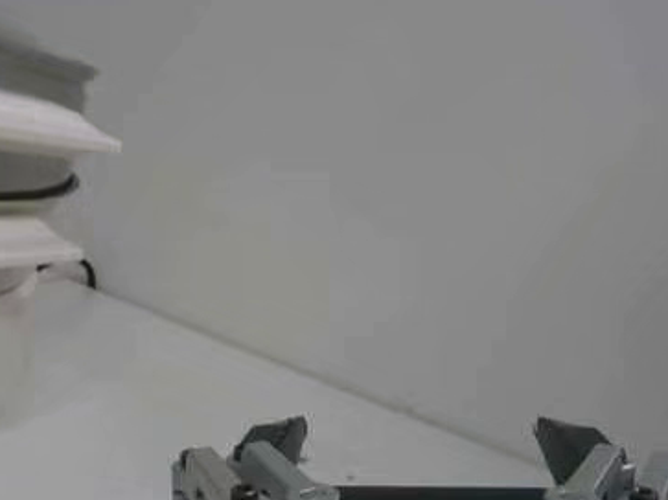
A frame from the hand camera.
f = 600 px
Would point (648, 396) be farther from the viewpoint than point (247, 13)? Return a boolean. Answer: False
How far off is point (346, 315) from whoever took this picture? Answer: It's about 57.9 cm away.
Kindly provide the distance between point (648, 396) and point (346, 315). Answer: Around 28.5 cm, point to point.
